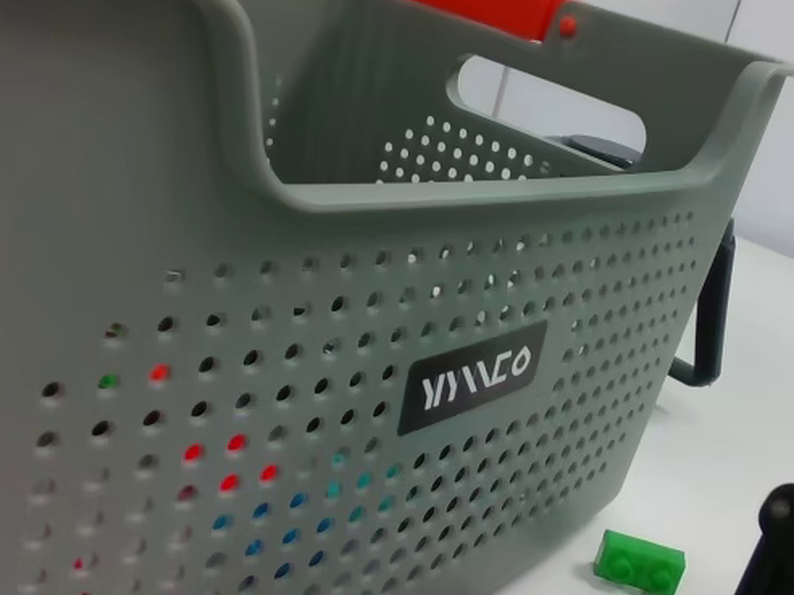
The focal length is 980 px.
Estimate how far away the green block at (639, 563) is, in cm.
36.9
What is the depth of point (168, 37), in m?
0.154
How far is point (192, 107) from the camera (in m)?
0.163
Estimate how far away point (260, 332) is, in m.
0.201
